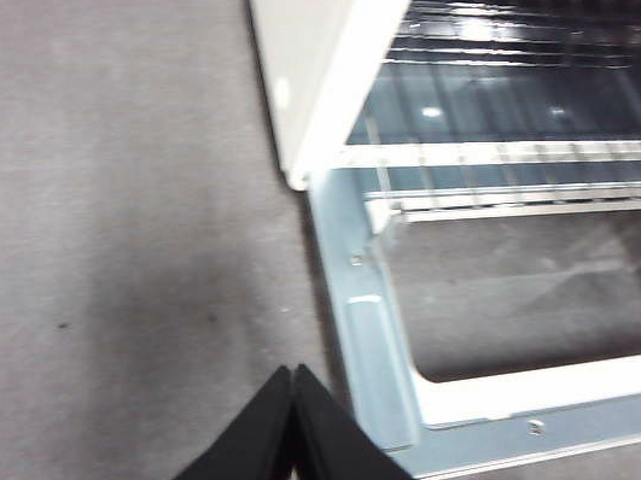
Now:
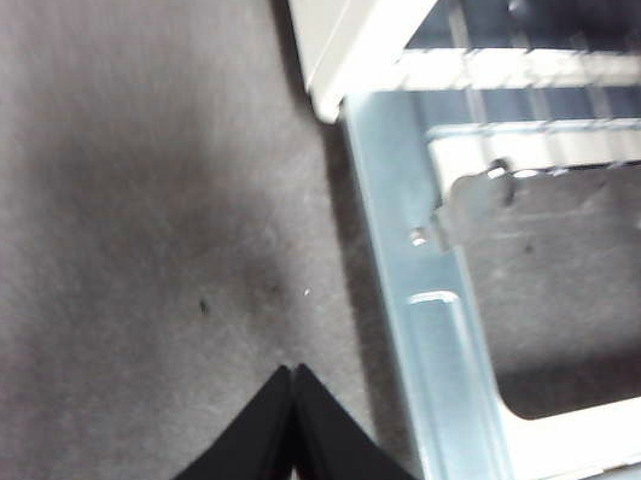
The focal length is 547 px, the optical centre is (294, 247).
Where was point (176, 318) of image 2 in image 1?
[193, 325]
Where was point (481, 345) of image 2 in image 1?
[400, 332]
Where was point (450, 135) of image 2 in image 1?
[377, 198]
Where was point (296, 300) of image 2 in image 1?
[277, 316]
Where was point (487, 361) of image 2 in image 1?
[404, 342]
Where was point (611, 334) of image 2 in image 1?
[522, 345]
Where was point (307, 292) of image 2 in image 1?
[285, 310]
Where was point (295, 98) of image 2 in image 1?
[278, 179]
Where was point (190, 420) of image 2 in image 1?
[201, 393]
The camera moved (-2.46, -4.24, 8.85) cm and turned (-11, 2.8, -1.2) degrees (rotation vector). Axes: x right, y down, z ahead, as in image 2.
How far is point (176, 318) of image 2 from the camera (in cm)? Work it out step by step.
Same point in image 1: (193, 325)
Lens distortion: small
Corrected for the turn = (193, 325) rotated by (11, -2.8, 1.2) degrees = (165, 217)
Shift in y = 217 - 318 = -101 px
Pixels from centre = 217 - 247 = -30 px
Depth = (focal length * move down - pixels from centre * move ahead) / shift = (547 * (-4.24) - (-30) * 8.85) / (-101) = (-2319.28 - (-265.5)) / (-101) = -2053.78 / (-101) = 20.3 cm
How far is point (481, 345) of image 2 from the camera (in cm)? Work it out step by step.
Same point in image 1: (400, 332)
Lens distortion: small
Corrected for the turn = (400, 332) rotated by (11, -2.8, 1.2) degrees = (371, 228)
Shift in y = 228 - 345 = -117 px
Pixels from centre = 228 - 247 = -19 px
Depth = (focal length * move down - pixels from centre * move ahead) / shift = (547 * (-4.24) - (-19) * 8.85) / (-117) = (-2319.28 - (-168.15)) / (-117) = -2151.13 / (-117) = 18.4 cm
